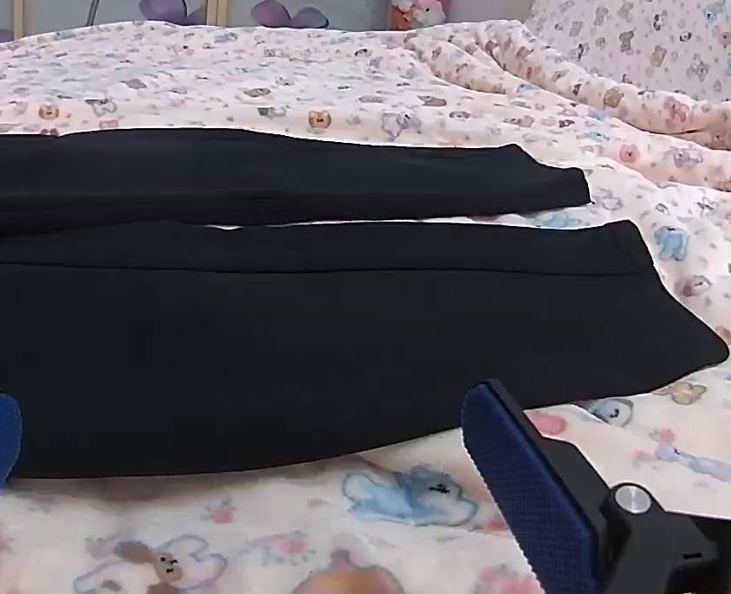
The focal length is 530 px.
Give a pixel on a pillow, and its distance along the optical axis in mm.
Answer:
(668, 26), 741 mm

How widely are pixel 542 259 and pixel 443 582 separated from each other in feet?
0.75

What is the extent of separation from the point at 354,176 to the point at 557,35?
2.828 ft

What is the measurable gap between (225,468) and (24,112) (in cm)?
50.1

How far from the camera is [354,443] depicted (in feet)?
0.62

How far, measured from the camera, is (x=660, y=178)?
1.764 ft

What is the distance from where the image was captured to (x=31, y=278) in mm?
230

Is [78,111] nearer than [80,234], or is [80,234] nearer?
[80,234]

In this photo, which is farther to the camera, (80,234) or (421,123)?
(421,123)

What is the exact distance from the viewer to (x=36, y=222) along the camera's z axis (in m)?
0.28

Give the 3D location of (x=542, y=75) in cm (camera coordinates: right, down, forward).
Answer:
(34.1, -38.5, 88.2)

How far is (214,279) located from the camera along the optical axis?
0.849 ft

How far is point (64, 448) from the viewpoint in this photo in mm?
156

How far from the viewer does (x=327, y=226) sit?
0.32 m

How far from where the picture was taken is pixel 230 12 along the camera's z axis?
1928mm

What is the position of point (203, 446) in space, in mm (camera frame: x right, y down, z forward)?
(-53, 52, 172)

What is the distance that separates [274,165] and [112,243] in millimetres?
167

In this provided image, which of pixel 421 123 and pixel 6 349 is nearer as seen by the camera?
pixel 6 349
